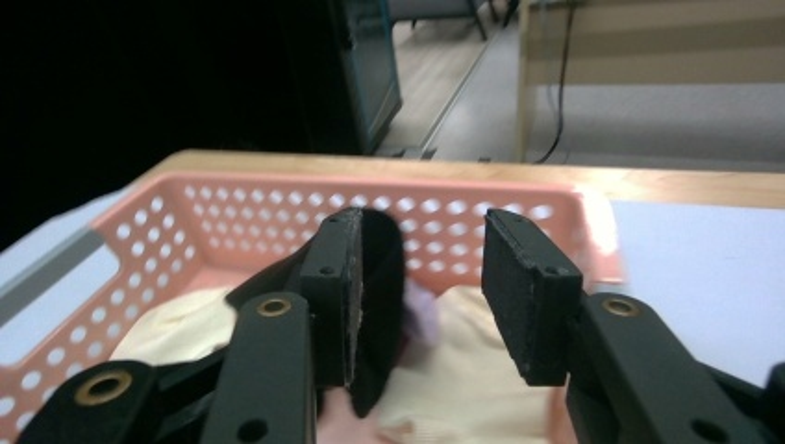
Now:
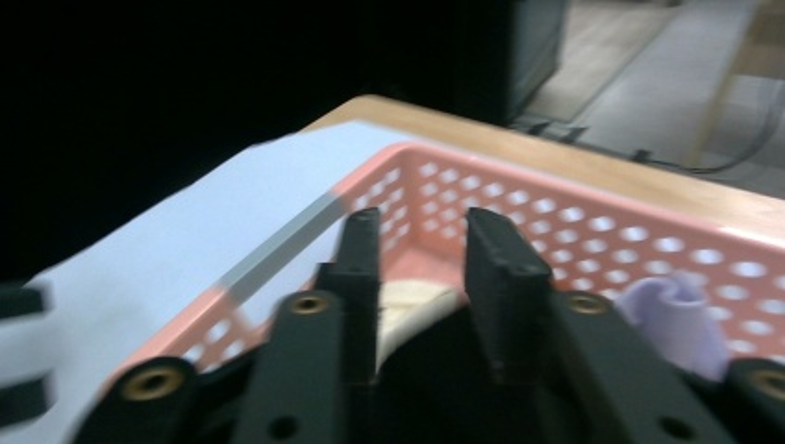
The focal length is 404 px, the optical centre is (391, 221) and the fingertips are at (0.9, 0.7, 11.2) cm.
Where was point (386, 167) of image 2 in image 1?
[145, 198]
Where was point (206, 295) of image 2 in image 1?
out of view
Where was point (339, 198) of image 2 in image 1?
[93, 231]
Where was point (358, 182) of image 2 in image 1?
[114, 214]
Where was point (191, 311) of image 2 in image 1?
out of view
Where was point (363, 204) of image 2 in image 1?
[127, 233]
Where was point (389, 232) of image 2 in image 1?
[171, 255]
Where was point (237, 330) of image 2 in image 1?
out of view
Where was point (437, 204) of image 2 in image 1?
[216, 221]
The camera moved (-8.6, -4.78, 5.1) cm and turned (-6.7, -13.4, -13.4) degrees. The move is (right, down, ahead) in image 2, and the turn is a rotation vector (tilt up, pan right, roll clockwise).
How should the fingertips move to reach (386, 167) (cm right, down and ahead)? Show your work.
Match in image 1: (145, 198)
Lens distortion: small
Corrected for the turn = (145, 198) rotated by (6.7, 13.4, 13.4) degrees = (272, 113)
Parallax in x = 272 - 386 = -114 px
Pixels from centre = 272 - 391 = -119 px
Depth = (focal length * move right - pixels from centre * move ahead) / parallax = (404 * (-8.6) - (-119) * 5.1) / (-114) = (-3474.4 - (-606.9)) / (-114) = -2867.5 / (-114) = 25.2 cm
Right of the camera = (x - centre x) * depth / focal length = (386 - 391) * 25.2 / 404 = -0.3 cm
Down from the camera = (y - centre y) * depth / focal length = (167 - 221) * 25.2 / 404 = -3.4 cm
From the fingertips = (right, down, depth) - fingertips = (-0.3, -3.4, 25.2) - (0.9, 0.7, 11.2) = (-1.2, -4.1, 14.0) cm
Between the fingers? no
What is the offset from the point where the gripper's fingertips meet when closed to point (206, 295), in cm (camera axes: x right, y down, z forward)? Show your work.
Match in image 1: out of view, so can't triangulate
Depth: about 18.6 cm
Right of the camera = (x - centre x) * depth / focal length = (206 - 391) * 18.6 / 404 = -8.5 cm
Down from the camera = (y - centre y) * depth / focal length = (295 - 221) * 18.6 / 404 = 3.4 cm
From the fingertips = (right, down, depth) - fingertips = (-8.5, 3.4, 18.6) - (0.9, 0.7, 11.2) = (-9.4, 2.7, 7.4) cm
Between the fingers? no
